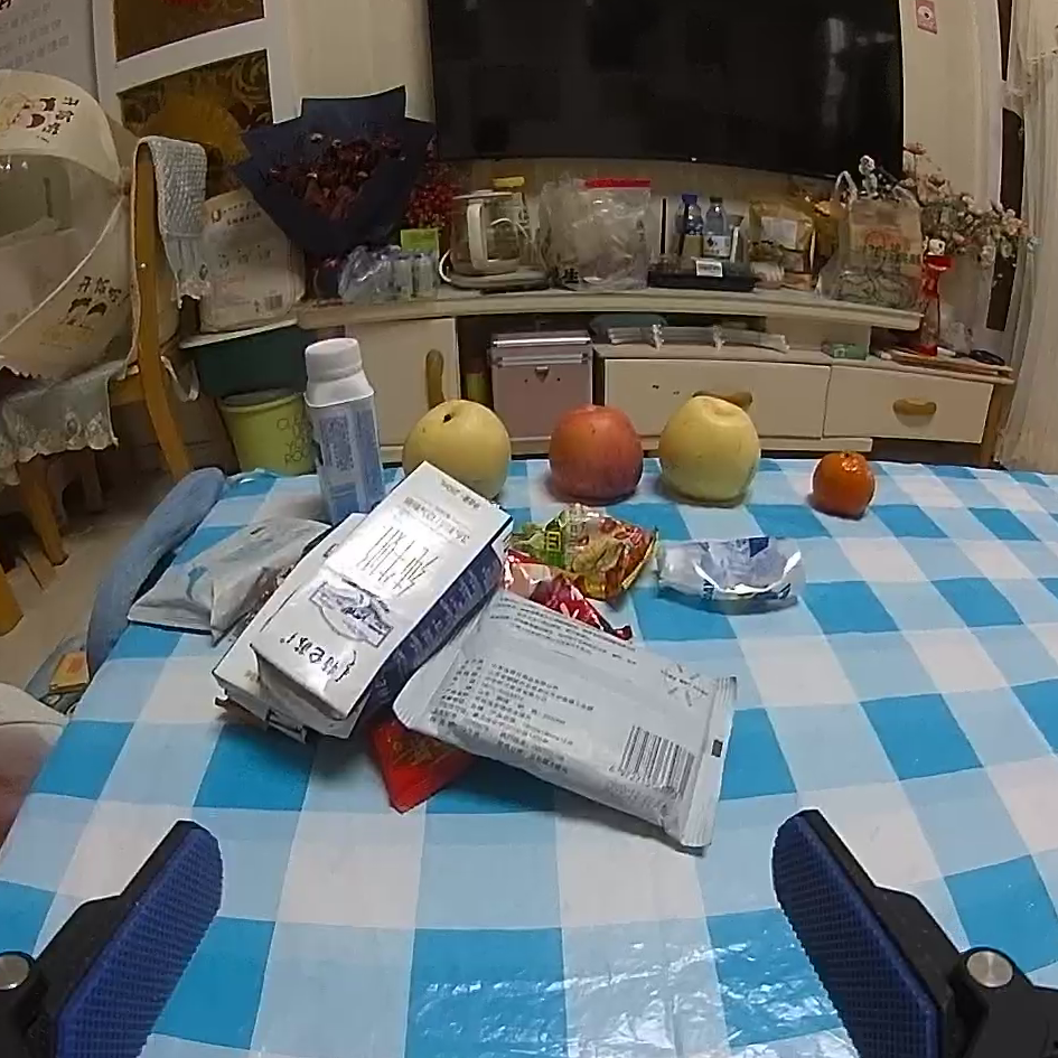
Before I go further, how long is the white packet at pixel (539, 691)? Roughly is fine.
Around 14 cm.

